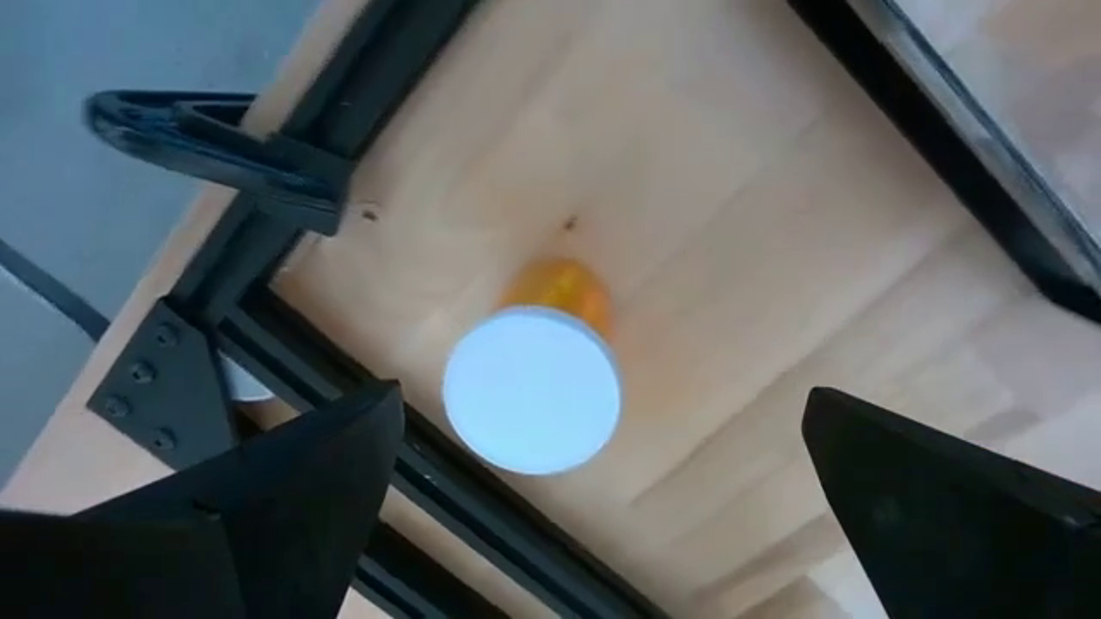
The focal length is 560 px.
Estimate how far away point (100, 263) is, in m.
1.193
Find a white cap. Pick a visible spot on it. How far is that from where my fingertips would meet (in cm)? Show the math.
Where the fingertips would meet: pixel (607, 412), depth: about 11.0 cm
White cap: pixel (534, 372), depth: about 13.7 cm
Forward = object depth - fingertip depth = 13.7 - 11.0 = 2.7 cm
Right of the fingertips: about -1.5 cm
Down from the fingertips: about -0.5 cm
Distance = sqrt(forward^2 + right^2 + down^2) = sqrt(2.7^2 + (-1.5)^2 + (-0.5)^2) = 3.1 cm
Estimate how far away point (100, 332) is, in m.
1.249
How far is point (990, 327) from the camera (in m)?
0.190
